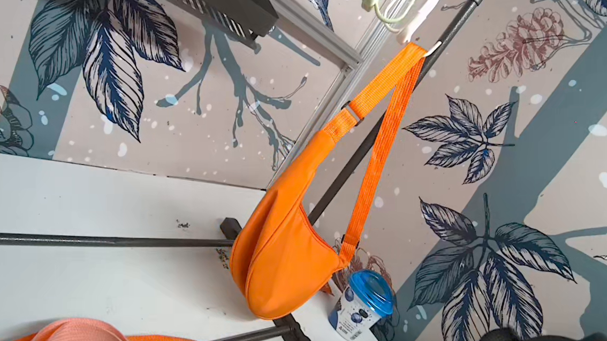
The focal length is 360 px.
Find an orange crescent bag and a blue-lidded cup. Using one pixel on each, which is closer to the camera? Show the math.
Orange crescent bag: pixel (285, 262), depth: about 48.8 cm
Blue-lidded cup: pixel (364, 304), depth: about 66.2 cm
Depths: 48.8 < 66.2
Closer: orange crescent bag
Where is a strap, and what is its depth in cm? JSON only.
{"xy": [407, 63], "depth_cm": 46.7}
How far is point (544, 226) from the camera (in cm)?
62.9
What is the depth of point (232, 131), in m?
0.867
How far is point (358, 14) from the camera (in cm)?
88.2
